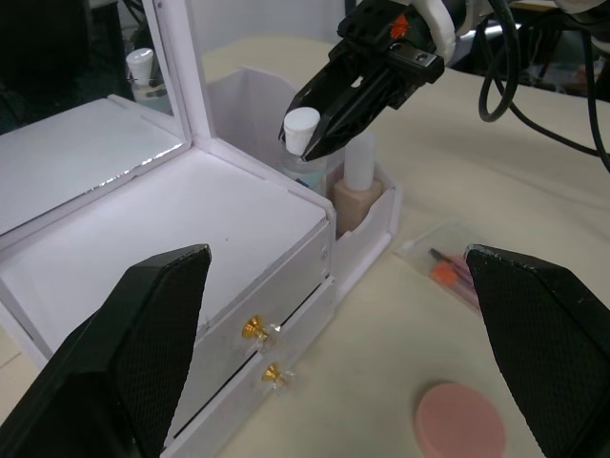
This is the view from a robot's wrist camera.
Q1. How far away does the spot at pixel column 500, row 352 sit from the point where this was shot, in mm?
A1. About 84 millimeters.

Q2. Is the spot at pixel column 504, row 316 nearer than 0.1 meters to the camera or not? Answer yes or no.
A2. Yes.

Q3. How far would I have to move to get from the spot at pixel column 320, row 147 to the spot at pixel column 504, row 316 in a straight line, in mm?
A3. About 168 millimeters.

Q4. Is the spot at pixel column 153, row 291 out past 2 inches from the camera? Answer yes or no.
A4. Yes.

